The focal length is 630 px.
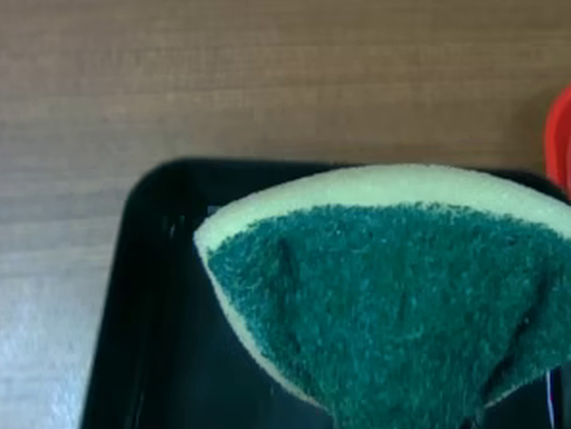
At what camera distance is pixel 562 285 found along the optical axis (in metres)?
0.073

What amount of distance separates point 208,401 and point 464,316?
212 millimetres

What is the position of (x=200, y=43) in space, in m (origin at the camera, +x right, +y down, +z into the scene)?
(-0.043, -0.092, 0.348)

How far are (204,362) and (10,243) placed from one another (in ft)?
0.359

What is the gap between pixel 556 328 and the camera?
0.248 feet

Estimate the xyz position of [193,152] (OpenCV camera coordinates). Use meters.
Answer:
(-0.043, -0.030, 0.322)

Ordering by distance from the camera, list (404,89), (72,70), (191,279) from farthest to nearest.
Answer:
(72,70), (404,89), (191,279)

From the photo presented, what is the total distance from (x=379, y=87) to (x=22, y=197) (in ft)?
0.593

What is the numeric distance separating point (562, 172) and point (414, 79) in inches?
3.62

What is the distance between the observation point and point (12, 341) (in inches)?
11.57

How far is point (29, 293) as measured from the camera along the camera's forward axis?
0.302 m

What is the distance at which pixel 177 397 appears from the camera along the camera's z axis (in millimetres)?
271

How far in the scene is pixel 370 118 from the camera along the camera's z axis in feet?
1.041

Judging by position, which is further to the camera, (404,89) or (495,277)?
(404,89)

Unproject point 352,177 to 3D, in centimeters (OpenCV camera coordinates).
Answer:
(0.8, -0.4, 7.6)

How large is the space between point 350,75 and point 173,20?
0.338ft

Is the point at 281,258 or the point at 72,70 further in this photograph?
the point at 72,70

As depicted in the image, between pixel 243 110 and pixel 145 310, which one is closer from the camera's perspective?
pixel 145 310

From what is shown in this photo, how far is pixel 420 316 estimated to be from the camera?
0.074m

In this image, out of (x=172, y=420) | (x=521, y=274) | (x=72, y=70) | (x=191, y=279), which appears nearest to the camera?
(x=521, y=274)

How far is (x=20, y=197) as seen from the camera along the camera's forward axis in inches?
12.70

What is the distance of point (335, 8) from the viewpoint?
34.9 cm

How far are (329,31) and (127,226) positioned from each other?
6.14 inches
